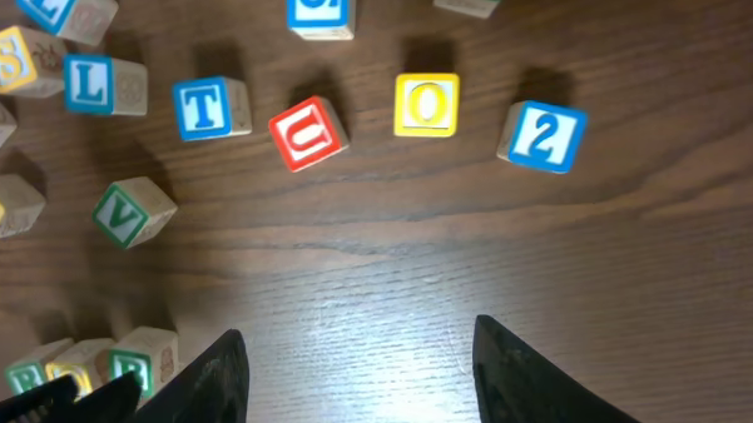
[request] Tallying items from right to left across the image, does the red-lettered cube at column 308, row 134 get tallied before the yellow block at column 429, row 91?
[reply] no
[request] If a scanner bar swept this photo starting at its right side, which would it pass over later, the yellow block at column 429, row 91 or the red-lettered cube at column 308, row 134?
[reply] the red-lettered cube
